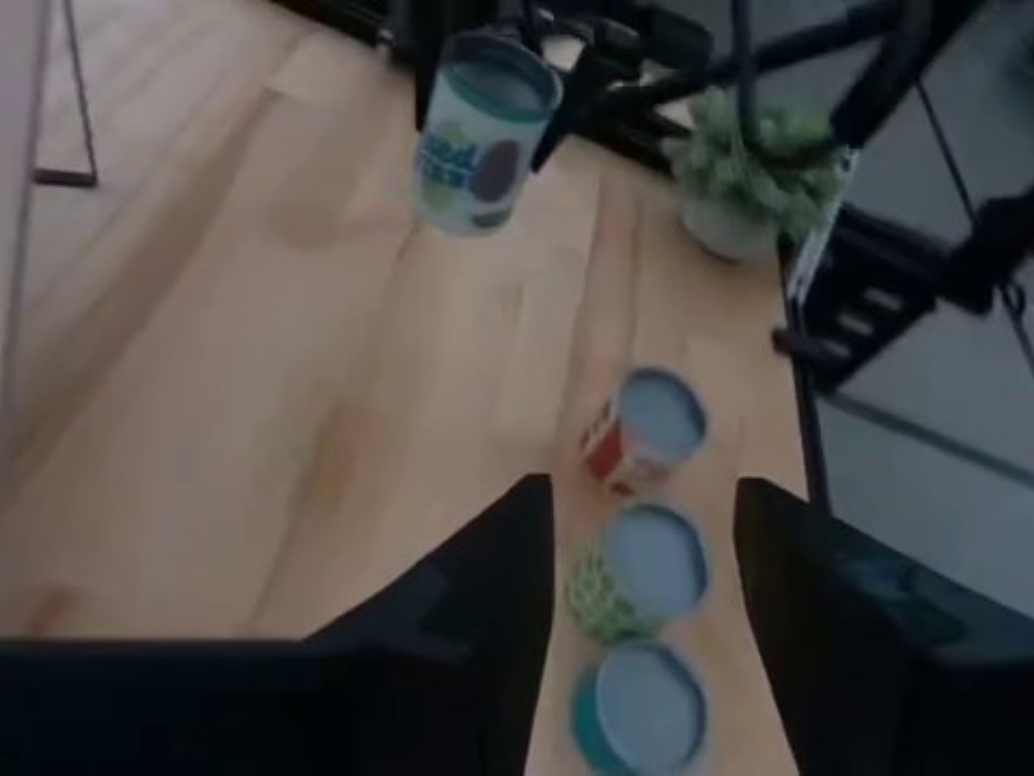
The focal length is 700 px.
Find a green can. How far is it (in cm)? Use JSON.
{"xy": [638, 578], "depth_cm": 36.4}
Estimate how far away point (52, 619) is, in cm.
29.1
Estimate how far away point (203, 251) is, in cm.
42.9
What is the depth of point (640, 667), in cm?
36.2
